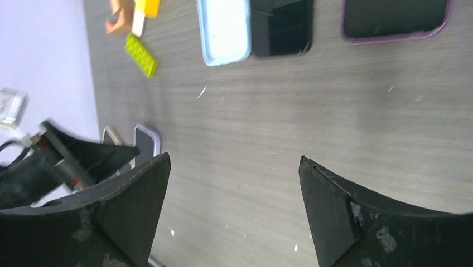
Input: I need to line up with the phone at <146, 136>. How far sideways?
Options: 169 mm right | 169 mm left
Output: 169 mm left
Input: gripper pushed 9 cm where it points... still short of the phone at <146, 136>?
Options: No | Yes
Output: Yes
